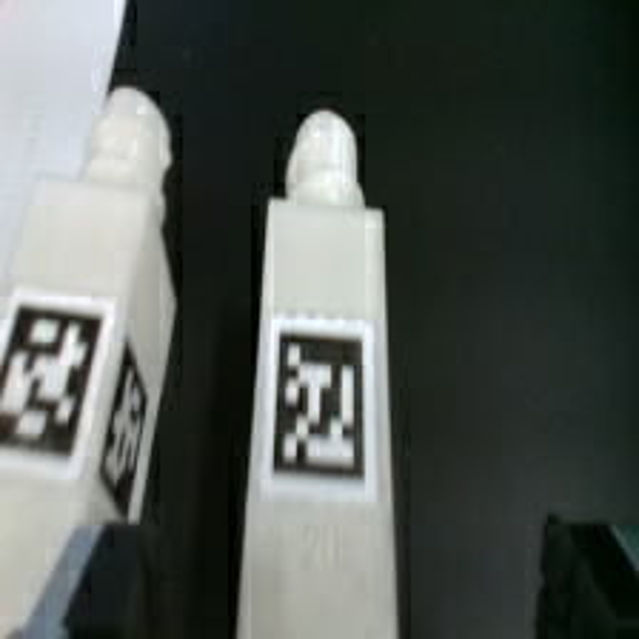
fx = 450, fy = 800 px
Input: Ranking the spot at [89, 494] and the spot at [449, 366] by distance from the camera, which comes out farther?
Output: The spot at [449, 366].
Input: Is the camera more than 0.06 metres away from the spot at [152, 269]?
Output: Yes.
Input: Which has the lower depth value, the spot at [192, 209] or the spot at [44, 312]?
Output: The spot at [44, 312].
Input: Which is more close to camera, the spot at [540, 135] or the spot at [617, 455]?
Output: The spot at [617, 455].
